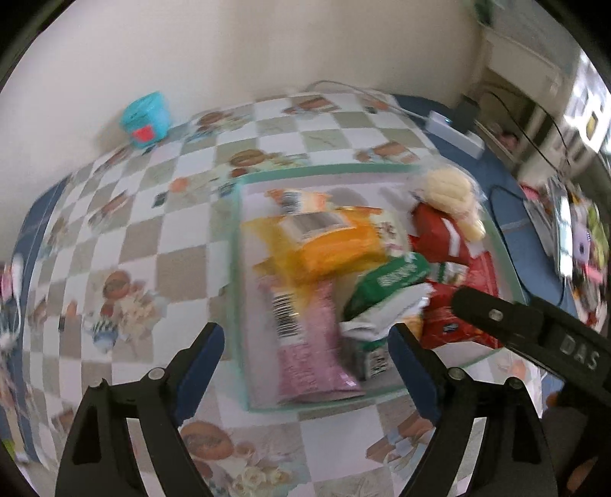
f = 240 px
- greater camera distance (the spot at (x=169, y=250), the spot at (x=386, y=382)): the spot at (x=169, y=250)
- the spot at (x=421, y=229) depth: 216 mm
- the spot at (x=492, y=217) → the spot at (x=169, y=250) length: 432 mm
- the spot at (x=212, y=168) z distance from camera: 296 mm
